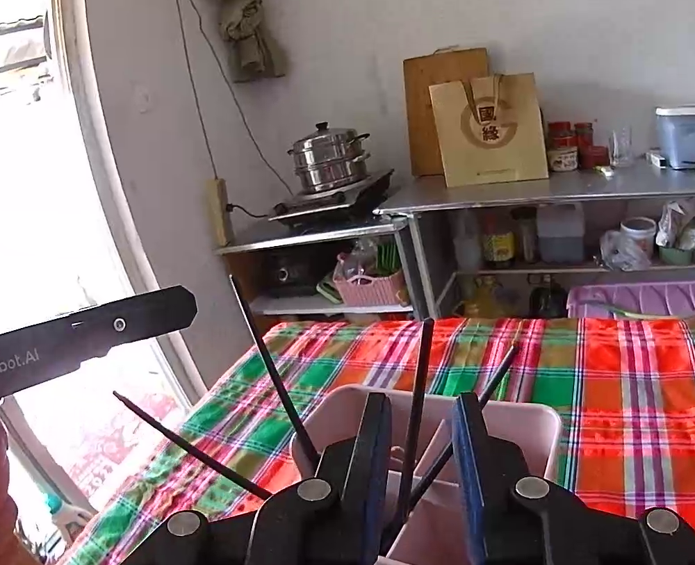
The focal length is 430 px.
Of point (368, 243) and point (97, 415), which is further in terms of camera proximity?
point (97, 415)

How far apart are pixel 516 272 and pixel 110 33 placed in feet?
5.346

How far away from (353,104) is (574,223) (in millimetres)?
932

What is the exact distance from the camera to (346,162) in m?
1.371

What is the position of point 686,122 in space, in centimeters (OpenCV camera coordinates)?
(93.7, -48.0, 87.1)

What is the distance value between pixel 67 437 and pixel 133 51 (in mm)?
1823

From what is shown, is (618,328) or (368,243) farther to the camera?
(368,243)

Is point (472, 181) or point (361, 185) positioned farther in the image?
point (361, 185)

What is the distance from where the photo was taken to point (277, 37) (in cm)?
156.0

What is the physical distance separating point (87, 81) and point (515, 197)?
1.355m

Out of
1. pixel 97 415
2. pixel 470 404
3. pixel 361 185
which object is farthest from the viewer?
pixel 97 415

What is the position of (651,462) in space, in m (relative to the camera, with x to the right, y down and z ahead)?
(0.249, 0.152, 0.268)

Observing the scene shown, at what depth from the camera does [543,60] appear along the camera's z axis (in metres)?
1.190

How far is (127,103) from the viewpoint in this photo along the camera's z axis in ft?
3.859

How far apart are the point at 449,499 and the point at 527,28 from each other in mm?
1472

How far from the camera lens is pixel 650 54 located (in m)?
0.993

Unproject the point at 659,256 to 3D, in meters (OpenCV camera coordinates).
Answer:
(1.011, -0.099, 1.131)

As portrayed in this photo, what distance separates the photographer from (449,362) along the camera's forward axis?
49.7 centimetres

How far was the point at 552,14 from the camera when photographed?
3.617ft

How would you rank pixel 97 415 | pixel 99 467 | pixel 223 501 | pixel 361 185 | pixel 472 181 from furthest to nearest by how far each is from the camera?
1. pixel 97 415
2. pixel 99 467
3. pixel 361 185
4. pixel 472 181
5. pixel 223 501

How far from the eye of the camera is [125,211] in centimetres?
124.3

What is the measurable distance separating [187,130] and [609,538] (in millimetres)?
1576

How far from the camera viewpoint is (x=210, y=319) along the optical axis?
1.507 metres
